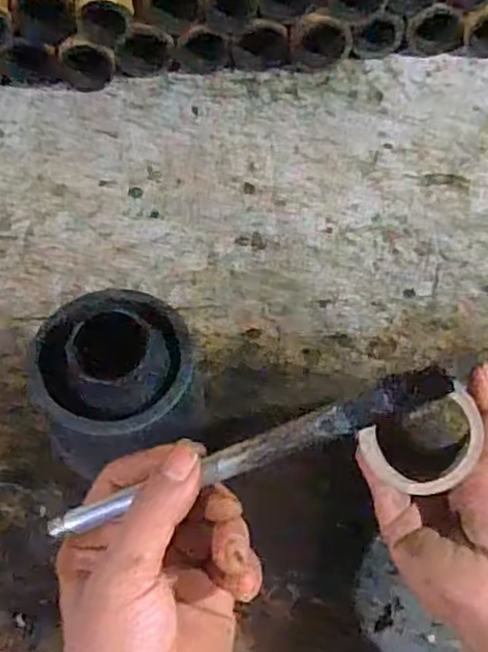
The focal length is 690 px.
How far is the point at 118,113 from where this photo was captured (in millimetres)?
667

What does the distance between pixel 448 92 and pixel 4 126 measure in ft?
1.39

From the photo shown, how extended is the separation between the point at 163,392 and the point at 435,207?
33.0 centimetres

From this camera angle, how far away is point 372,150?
64.6cm

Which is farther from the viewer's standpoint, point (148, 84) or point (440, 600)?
point (148, 84)

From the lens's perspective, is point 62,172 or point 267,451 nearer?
point 267,451

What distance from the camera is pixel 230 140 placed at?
0.66 meters

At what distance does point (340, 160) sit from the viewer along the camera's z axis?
2.105ft

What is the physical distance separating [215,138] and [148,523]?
1.495 feet

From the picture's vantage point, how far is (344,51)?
69.3cm

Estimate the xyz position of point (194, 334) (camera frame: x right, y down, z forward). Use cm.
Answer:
(-3.9, 0.7, 54.3)

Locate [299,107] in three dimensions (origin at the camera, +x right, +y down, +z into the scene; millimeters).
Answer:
(52, -207, 674)

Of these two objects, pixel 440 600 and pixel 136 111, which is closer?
pixel 440 600

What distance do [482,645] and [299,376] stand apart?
0.796ft

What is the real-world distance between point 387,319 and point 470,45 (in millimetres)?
312

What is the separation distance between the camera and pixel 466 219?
613 millimetres

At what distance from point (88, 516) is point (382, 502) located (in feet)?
0.52

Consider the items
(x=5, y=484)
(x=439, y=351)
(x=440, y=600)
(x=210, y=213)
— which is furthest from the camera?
(x=210, y=213)

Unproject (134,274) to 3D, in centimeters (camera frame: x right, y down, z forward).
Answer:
(-9.0, -4.2, 56.9)

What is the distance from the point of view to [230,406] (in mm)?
500

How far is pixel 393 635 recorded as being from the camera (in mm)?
435

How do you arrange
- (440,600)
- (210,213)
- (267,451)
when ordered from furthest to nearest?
(210,213)
(440,600)
(267,451)

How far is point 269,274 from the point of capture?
1.889 feet
